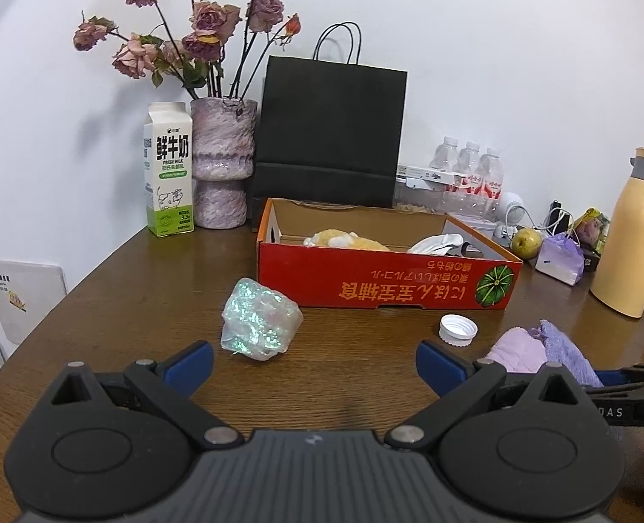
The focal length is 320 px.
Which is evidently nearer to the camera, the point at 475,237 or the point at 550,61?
the point at 475,237

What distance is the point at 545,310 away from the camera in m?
0.388

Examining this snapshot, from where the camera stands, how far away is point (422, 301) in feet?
1.167

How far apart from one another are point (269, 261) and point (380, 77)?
40.4cm

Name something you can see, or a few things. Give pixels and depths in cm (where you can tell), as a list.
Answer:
- red cardboard box [385, 279]: 33.7 cm
- black paper bag [330, 138]: 53.2 cm
- white bottle cap [458, 330]: 29.7 cm
- yellow flask [628, 236]
- milk carton [169, 170]: 47.2 cm
- brown wooden bench [104, 321]: 26.6 cm

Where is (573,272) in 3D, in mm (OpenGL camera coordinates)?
(504, -20, -487)

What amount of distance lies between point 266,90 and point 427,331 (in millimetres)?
460

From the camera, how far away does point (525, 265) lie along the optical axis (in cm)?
57.5

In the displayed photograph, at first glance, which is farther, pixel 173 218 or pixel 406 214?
pixel 406 214

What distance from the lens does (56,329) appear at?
0.770 feet

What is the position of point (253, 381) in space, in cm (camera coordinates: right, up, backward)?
(-5.3, -9.3, -23.2)

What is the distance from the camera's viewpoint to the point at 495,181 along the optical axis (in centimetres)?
65.9

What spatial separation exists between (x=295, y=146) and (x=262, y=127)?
0.068 metres

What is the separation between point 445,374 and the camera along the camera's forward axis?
0.109m

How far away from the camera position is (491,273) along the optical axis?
35.1cm

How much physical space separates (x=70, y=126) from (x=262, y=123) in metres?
0.509

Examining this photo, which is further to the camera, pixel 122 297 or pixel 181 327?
pixel 122 297

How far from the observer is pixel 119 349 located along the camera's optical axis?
0.772 feet
